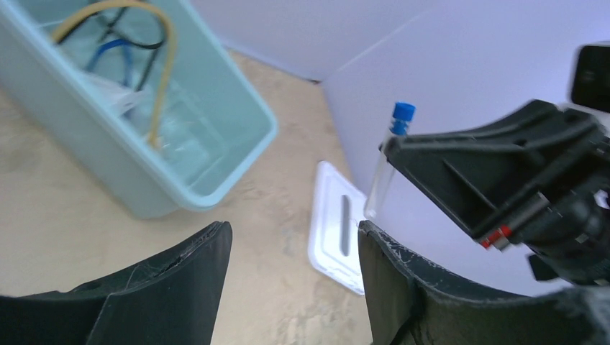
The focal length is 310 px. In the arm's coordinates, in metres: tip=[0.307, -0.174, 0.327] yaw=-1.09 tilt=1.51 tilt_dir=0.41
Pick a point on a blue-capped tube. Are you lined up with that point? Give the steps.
Blue-capped tube: at (403, 114)
Spot straight below the gripper: (73, 321)
Error right in the picture ≈ 0.049 m
Error up in the picture ≈ 0.084 m
Picture right, in the arm's axes = (cos(yaw), sin(yaw)) = (cos(-1.09), sin(-1.09)) = (0.462, -0.887)
Picture up, in the arm's axes = (-sin(yaw), cos(yaw)) = (0.887, 0.462)
Move = error right × picture right + error up × picture up = 0.049 × (0.462, -0.887) + 0.084 × (0.887, 0.462) = (0.097, -0.005) m
Goal = tip + move = (0.307, -0.174) + (0.097, -0.005) = (0.404, -0.179) m
Length of the move = √(0.097² + (-0.005)²) = 0.097 m
Lined up (within 0.02 m)? 0.097 ≥ 0.02, so no
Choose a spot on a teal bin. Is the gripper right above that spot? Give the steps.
Teal bin: at (219, 126)
Spot straight below the gripper: (73, 321)
Error right in the picture ≈ 0.070 m
Error up in the picture ≈ 0.290 m
Picture right, in the arm's axes = (cos(yaw), sin(yaw)) = (cos(-1.09), sin(-1.09)) = (0.462, -0.887)
Picture up, in the arm's axes = (-sin(yaw), cos(yaw)) = (0.887, 0.462)
Move = error right × picture right + error up × picture up = 0.070 × (0.462, -0.887) + 0.290 × (0.887, 0.462) = (0.290, 0.072) m
Goal = tip + move = (0.307, -0.174) + (0.290, 0.072) = (0.597, -0.102) m
Length of the move = √(0.290² + 0.072²) = 0.299 m
Lined up (within 0.02 m)? 0.299 ≥ 0.02, so no
